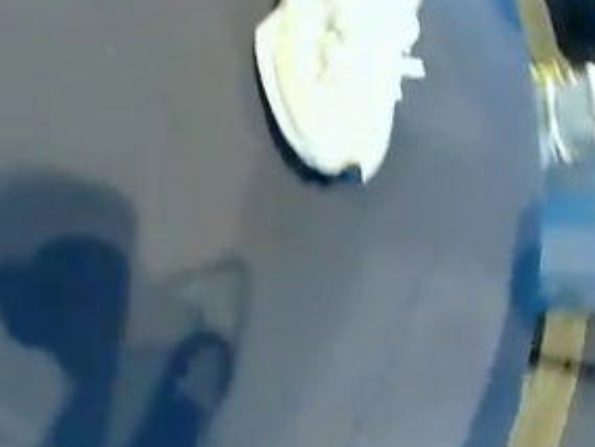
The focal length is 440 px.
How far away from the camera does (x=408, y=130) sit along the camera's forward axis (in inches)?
17.07

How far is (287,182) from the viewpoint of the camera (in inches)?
14.38

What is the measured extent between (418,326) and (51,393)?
0.336m

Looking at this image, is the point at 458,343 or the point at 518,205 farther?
the point at 518,205

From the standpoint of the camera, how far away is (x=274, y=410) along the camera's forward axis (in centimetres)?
34.2

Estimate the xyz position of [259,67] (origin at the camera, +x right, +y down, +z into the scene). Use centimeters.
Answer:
(-2.5, -13.5, 36.7)

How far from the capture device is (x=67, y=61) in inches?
11.66

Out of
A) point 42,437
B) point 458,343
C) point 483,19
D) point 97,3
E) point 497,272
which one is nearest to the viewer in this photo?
point 42,437

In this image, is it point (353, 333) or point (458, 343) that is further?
point (458, 343)

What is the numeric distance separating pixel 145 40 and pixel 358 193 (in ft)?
0.723

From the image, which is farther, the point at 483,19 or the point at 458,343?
the point at 483,19

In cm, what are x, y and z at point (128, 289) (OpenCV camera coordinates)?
(-12.1, 4.6, 29.9)

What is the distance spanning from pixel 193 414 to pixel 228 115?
23.9 cm

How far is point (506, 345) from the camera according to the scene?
48.4 cm

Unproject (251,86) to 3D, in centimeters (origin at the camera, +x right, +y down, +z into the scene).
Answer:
(-3.3, -11.6, 36.1)

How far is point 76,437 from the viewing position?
0.267m

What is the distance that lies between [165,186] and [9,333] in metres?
0.159

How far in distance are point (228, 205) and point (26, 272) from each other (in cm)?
16.0

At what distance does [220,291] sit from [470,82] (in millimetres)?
396

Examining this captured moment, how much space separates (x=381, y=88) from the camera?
31.9cm

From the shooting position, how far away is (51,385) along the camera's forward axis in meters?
0.264

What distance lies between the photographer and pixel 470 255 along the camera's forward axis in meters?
0.460

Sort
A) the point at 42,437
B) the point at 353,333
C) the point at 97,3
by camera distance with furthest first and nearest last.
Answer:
1. the point at 353,333
2. the point at 97,3
3. the point at 42,437
